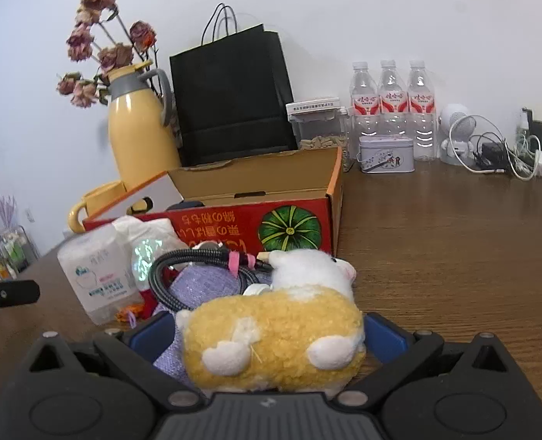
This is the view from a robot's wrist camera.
**I'd like to know the distance between the counter at x=443, y=245 and the lilac pouch at x=198, y=287. Give it in centimeters.**
about 24.2 cm

**Which one is more distant from the lens: the counter at x=443, y=245 or the spot at pixel x=501, y=117?**
the spot at pixel x=501, y=117

**distance camera the spot at pixel x=144, y=369
Give it in centimeters.**
about 6.2 cm

**The red cardboard box at x=253, y=230 nearer to the lens than the yellow-and-white plush toy at x=276, y=338? Yes or no?**
no

**how far away is the spot at pixel x=359, y=145 from the camera in this shot
Give it in centimeters.**
about 52.4 cm

**distance from camera to the lilac pouch at x=198, y=287, in centimeters?**
about 20.1 cm

**Is it the spot at pixel x=234, y=150 or the glittery packet at x=146, y=253 that's farther from the camera?**
the spot at pixel x=234, y=150

**Depth estimate for the spot at pixel x=117, y=325, please. Give it in centimeters.**
about 23.5 cm

